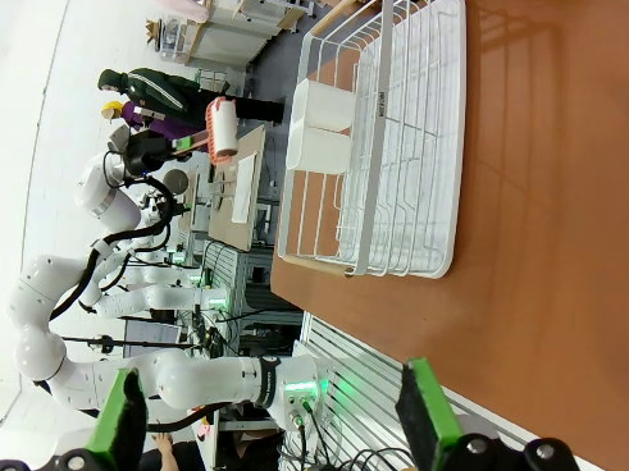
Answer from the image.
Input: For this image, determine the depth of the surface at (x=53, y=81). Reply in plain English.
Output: The picture puts the surface at (x=53, y=81) at a depth of 152.1 in.
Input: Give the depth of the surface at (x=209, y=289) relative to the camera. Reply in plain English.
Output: The depth of the surface at (x=209, y=289) is 89.5 in.
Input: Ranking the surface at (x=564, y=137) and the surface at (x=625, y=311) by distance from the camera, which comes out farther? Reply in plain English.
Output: Between the surface at (x=564, y=137) and the surface at (x=625, y=311), the object deeper in the scene is the surface at (x=564, y=137).
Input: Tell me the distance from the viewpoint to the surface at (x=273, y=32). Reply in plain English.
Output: Measured from the camera, the surface at (x=273, y=32) is 158.7 in away.
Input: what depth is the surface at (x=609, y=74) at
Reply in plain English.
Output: From the viewpoint of this photo, the surface at (x=609, y=74) is 15.4 in away.
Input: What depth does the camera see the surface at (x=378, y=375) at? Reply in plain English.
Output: The picture puts the surface at (x=378, y=375) at a depth of 34.9 in.
